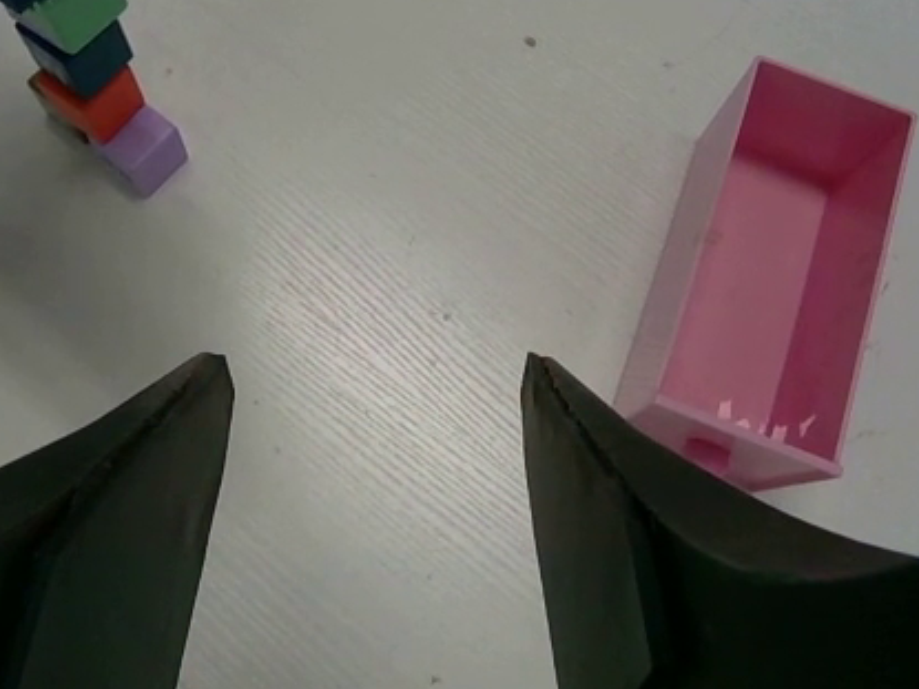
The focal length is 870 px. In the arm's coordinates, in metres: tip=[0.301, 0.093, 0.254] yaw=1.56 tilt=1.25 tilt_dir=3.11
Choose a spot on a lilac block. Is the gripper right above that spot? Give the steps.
Lilac block: pixel (142, 151)
Where the gripper would land: (363, 518)
Gap right in the image ≈ -0.105 m
Gap up in the image ≈ 0.156 m
Image right, in the arm's axes = (cos(yaw), sin(yaw)) = (cos(1.56), sin(1.56)) = (0.011, 1.000)
Image up, in the arm's axes = (-sin(yaw), cos(yaw)) = (-1.000, 0.011)
Move = gap right × image right + gap up × image up = -0.105 × (0.011, 1.000) + 0.156 × (-1.000, 0.011) = (-0.157, -0.103) m
Target = tip + move = (0.301, 0.093) + (-0.157, -0.103) = (0.144, -0.010) m
Distance to move = √((-0.157)² + (-0.103)²) = 0.188 m
Lined up (within 0.02 m)? 0.188 ≥ 0.02, so no
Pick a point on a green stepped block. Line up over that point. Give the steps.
Green stepped block: pixel (85, 3)
Where the gripper would land: (363, 518)
Gap right in the image ≈ -0.105 m
Gap up in the image ≈ 0.164 m
Image right, in the arm's axes = (cos(yaw), sin(yaw)) = (cos(1.56), sin(1.56)) = (0.011, 1.000)
Image up, in the arm's axes = (-sin(yaw), cos(yaw)) = (-1.000, 0.011)
Move = gap right × image right + gap up × image up = -0.105 × (0.011, 1.000) + 0.164 × (-1.000, 0.011) = (-0.165, -0.103) m
Target = tip + move = (0.301, 0.093) + (-0.165, -0.103) = (0.136, -0.010) m
Distance to move = √((-0.165)² + (-0.103)²) = 0.195 m
Lined up before the move (within 0.02 m)? 0.195 ≥ 0.02, so no
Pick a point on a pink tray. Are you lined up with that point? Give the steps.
Pink tray: pixel (749, 346)
Where the gripper would land: (363, 518)
Gap right in the image ≈ 0.180 m
Gap up in the image ≈ 0.080 m
Image right, in the arm's axes = (cos(yaw), sin(yaw)) = (cos(1.56), sin(1.56)) = (0.011, 1.000)
Image up, in the arm's axes = (-sin(yaw), cos(yaw)) = (-1.000, 0.011)
Move = gap right × image right + gap up × image up = 0.180 × (0.011, 1.000) + 0.080 × (-1.000, 0.011) = (-0.078, 0.181) m
Target = tip + move = (0.301, 0.093) + (-0.078, 0.181) = (0.223, 0.274) m
Distance to move = √((-0.078)² + 0.181²) = 0.197 m
Lined up (within 0.02 m)? 0.197 ≥ 0.02, so no
